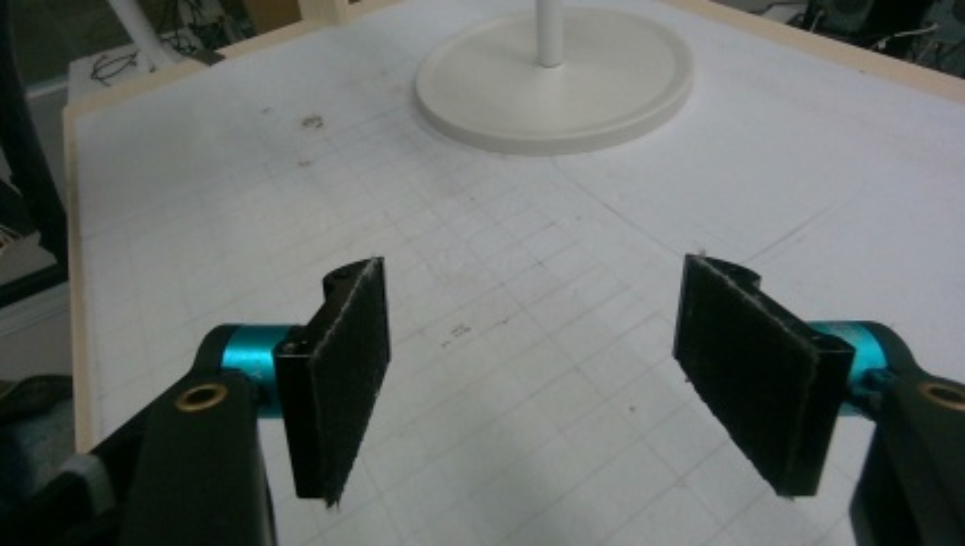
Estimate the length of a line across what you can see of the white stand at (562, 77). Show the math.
Physical span: about 20.0 cm
Opposite edges: (417, 77), (690, 77)
Span in pixels = 690 - 417 = 273 px
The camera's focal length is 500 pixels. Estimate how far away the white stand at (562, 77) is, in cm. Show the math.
Distance = focal length * physical span / span in pixels = 500 * 20.0 / 273 = 36.6 cm
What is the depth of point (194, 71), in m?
0.47
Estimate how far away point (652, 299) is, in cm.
23.3
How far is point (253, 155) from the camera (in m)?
0.36
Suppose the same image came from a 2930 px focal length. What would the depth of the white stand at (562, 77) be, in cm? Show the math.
Distance = focal length * physical span / span in pixels = 2930 * 20.0 / 273 = 214.7 cm
